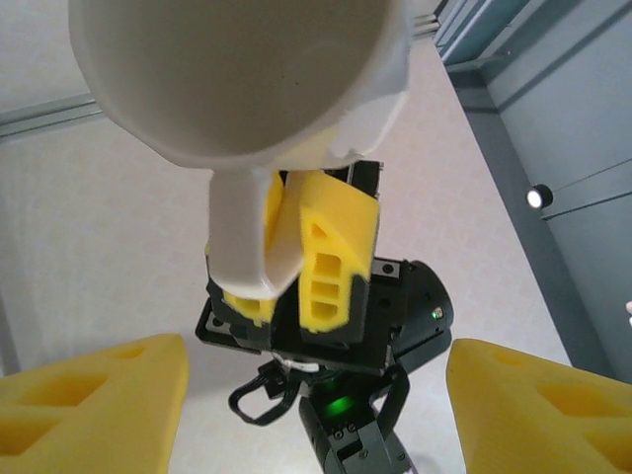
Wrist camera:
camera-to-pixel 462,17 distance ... 260.1 cm.
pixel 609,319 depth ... 277.2 cm.
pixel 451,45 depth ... 286.2 cm.
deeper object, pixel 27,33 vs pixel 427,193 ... Pixel 427,193.
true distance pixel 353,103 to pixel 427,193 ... 75.7 cm.
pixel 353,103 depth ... 7.8 cm.
